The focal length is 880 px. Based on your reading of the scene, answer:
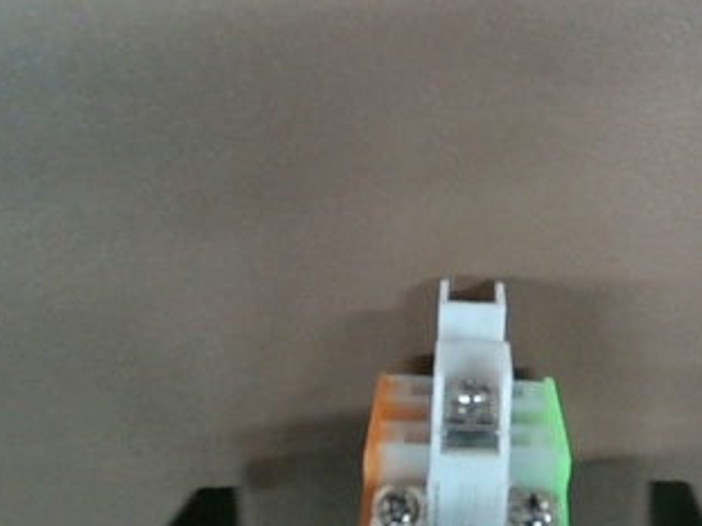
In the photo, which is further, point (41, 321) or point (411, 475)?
point (41, 321)

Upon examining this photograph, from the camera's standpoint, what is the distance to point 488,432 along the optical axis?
0.391 feet

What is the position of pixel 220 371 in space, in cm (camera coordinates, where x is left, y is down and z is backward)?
(2.1, 1.8, -15.5)

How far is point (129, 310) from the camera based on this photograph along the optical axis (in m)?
0.15

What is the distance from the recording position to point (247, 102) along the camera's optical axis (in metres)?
0.14

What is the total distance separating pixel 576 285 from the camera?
5.61 inches

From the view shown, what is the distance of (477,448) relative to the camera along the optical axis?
0.391 ft

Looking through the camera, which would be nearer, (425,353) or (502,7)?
(502,7)

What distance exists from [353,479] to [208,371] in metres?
0.03

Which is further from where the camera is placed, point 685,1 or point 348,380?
point 348,380

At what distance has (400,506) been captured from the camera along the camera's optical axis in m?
0.13

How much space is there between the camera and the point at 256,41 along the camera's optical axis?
5.26 inches

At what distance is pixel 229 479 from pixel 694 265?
0.09m

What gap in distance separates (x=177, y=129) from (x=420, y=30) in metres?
0.04

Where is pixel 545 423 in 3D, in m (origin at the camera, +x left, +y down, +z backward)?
(-0.029, 0.024, -0.132)

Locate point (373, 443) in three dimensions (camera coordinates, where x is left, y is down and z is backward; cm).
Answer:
(-0.4, 2.6, -12.9)

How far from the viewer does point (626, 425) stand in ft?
0.50

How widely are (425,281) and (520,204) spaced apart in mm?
20

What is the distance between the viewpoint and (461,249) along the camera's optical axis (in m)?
0.14
